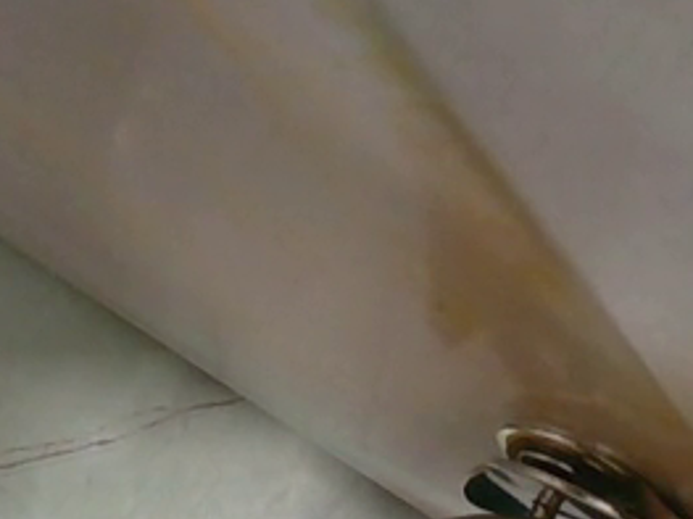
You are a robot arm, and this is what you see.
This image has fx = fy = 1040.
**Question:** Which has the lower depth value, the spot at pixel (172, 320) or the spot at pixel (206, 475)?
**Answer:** the spot at pixel (172, 320)

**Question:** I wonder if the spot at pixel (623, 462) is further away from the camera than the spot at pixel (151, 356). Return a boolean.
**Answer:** false

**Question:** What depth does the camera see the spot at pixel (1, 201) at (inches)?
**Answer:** 3.8 in

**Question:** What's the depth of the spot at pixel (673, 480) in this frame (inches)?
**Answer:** 3.3 in

